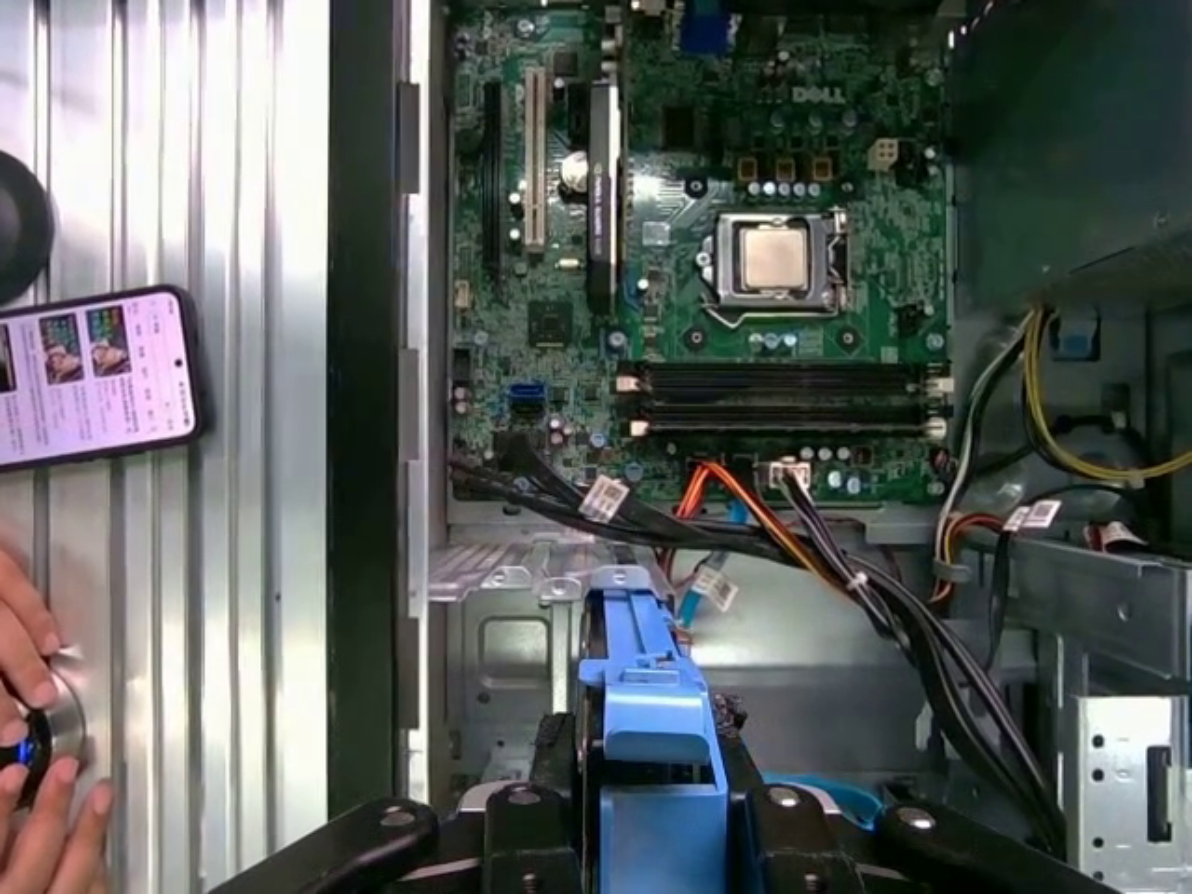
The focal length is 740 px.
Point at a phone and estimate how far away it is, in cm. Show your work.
Pixel: (101, 367)
Edges: (85, 298), (106, 457)
Apparent span = √((106 - 85)² + (457 - 298)²) = 160 px
Physical span ≈ 8.0 cm
Distance from the camera = focal length · physical span / apparent span = 740 · 8.0 / 160 = 37.0 cm
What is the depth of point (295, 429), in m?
0.376
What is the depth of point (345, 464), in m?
0.202
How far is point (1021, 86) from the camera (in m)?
0.314
